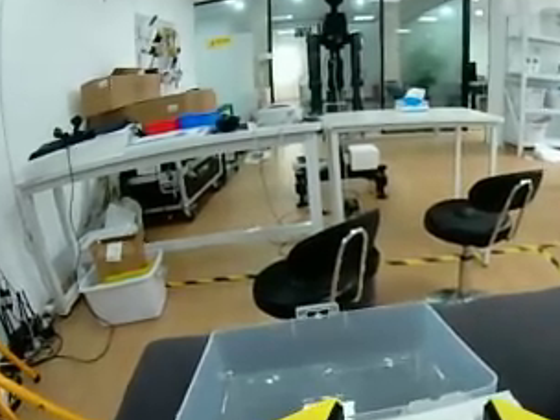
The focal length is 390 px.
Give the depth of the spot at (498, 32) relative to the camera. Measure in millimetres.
Its depth is about 3935 mm.
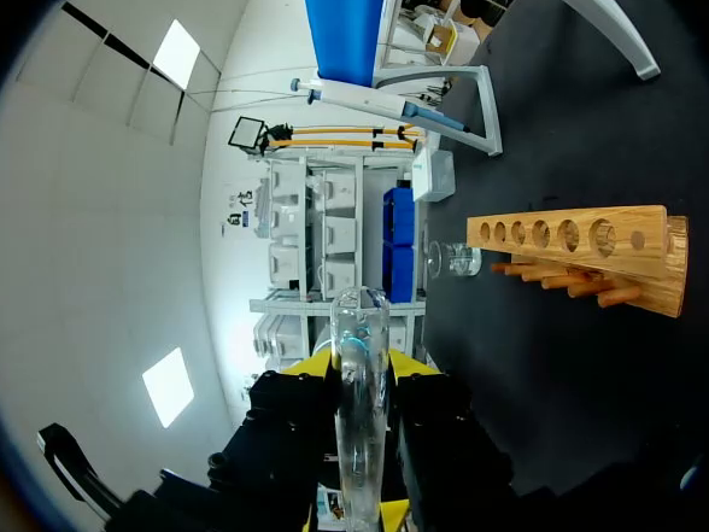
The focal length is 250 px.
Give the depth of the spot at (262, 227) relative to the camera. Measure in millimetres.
Its depth is about 2346 mm.
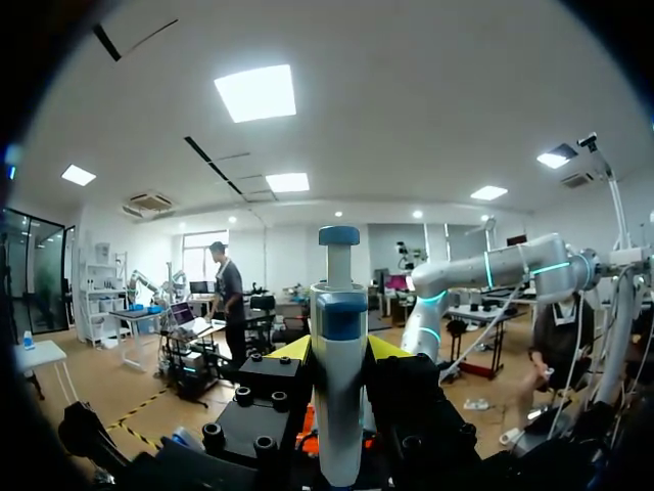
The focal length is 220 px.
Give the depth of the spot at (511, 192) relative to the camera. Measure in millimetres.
Its depth is about 3288 mm.
